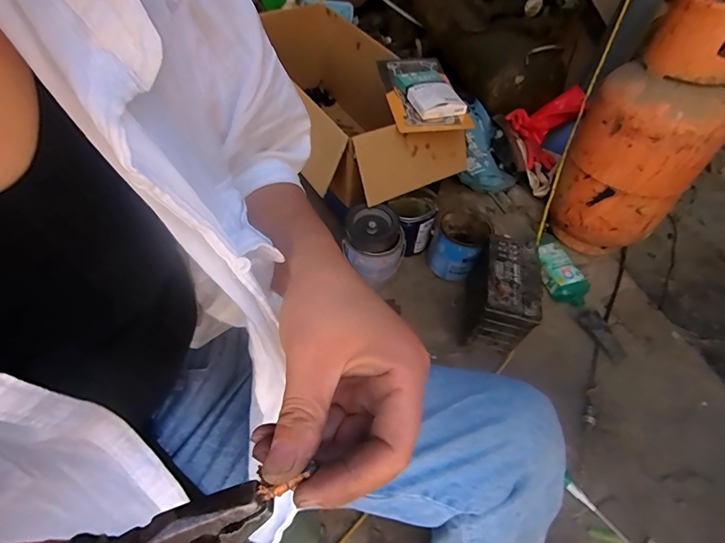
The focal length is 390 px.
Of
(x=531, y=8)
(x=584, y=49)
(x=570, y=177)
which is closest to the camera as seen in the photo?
(x=570, y=177)

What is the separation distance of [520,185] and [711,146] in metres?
0.55

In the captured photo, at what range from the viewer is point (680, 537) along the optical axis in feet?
2.45

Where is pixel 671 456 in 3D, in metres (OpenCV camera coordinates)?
(0.658, 0.395, 0.822)

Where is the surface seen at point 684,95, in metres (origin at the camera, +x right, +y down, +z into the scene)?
(0.719, -0.393, 0.864)

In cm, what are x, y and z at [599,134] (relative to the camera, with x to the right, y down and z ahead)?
(62.9, -36.5, 102.4)

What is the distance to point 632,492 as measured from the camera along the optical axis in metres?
0.78

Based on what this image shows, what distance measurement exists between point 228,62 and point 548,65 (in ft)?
4.50

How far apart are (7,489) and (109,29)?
0.915ft

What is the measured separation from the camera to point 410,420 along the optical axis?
0.17 meters

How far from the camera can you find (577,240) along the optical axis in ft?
4.05

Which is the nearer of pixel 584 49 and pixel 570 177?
pixel 570 177

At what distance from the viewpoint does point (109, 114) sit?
14.7cm

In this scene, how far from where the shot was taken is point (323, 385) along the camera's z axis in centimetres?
17.9

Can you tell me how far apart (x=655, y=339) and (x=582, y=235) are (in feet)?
1.14

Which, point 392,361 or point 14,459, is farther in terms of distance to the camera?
point 14,459

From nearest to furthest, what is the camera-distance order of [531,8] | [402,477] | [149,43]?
1. [149,43]
2. [402,477]
3. [531,8]

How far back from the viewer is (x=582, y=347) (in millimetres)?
1042

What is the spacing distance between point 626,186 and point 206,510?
117.8 centimetres

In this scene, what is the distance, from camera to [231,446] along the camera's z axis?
40.5cm

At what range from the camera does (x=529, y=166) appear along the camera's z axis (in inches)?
51.62

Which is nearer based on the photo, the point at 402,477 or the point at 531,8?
the point at 402,477

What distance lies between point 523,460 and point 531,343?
2.262ft
